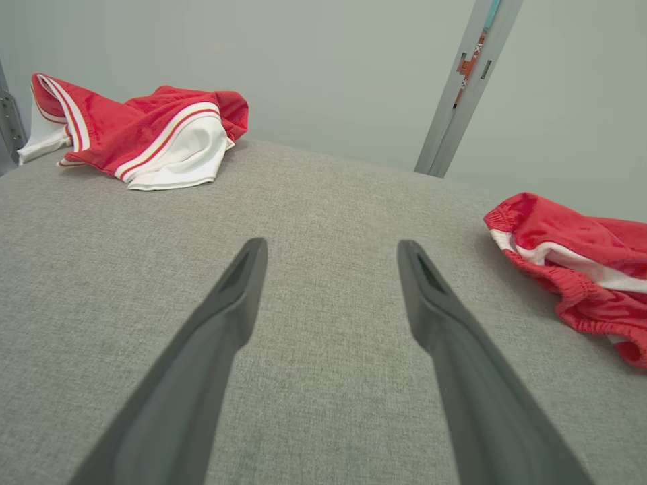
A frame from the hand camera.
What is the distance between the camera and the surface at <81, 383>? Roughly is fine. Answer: It's 17cm away.
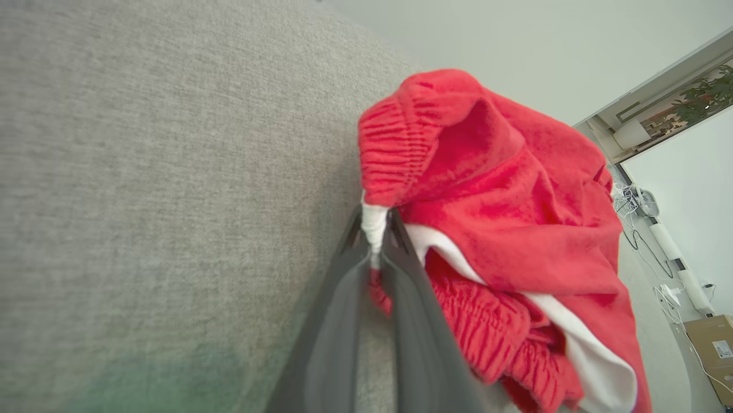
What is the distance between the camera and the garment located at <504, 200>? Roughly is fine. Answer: It's 12cm away.
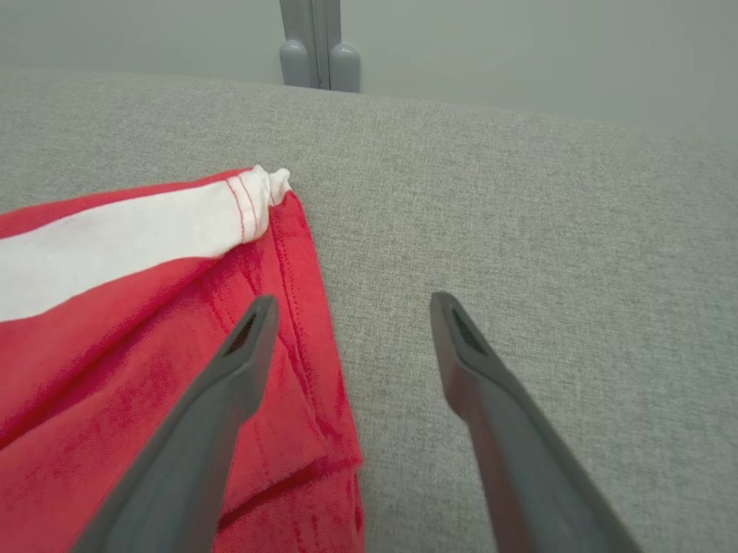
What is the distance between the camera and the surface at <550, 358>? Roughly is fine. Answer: It's 15cm away.
